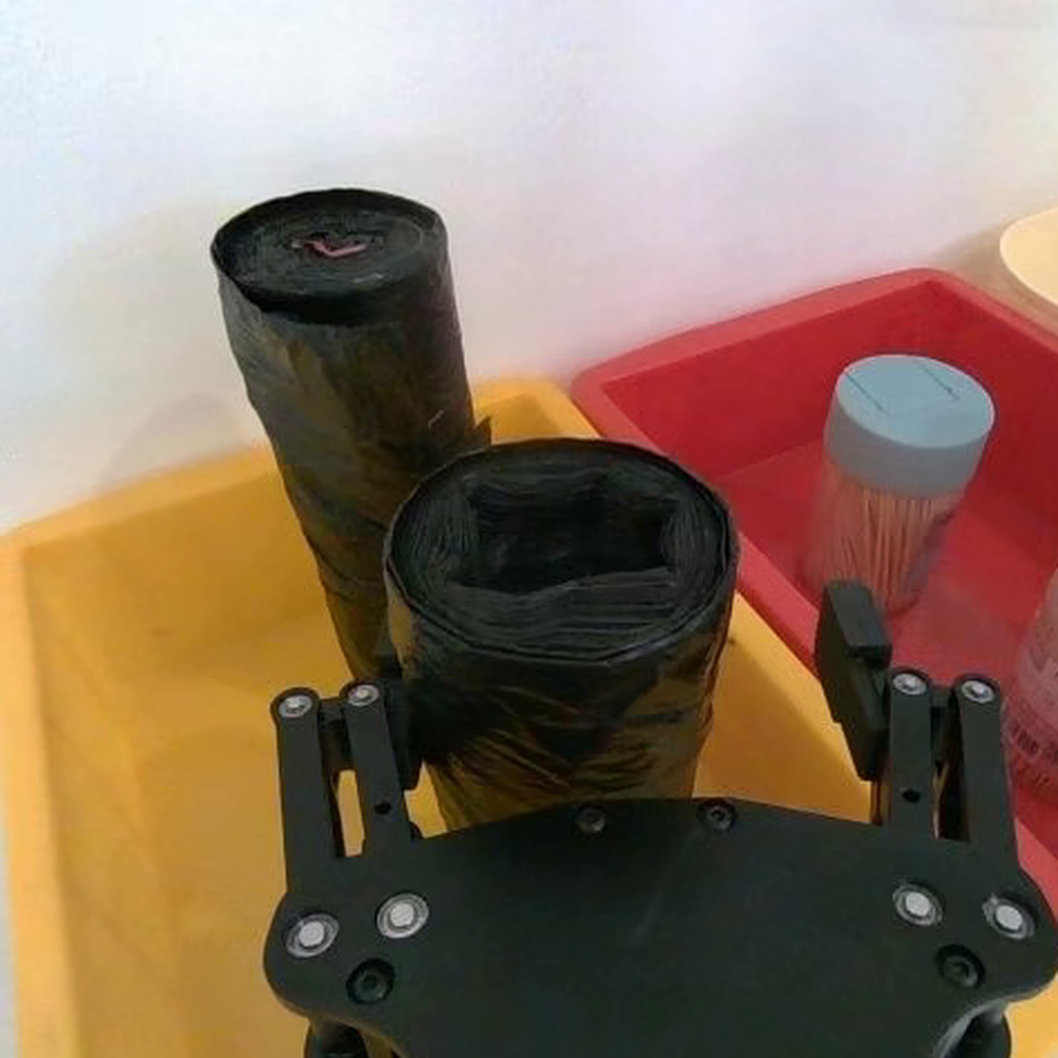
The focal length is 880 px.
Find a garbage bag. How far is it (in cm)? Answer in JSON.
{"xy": [335, 284], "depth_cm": 16.8}
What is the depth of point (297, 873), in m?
0.123
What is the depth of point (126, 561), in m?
0.267
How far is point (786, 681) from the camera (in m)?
0.218
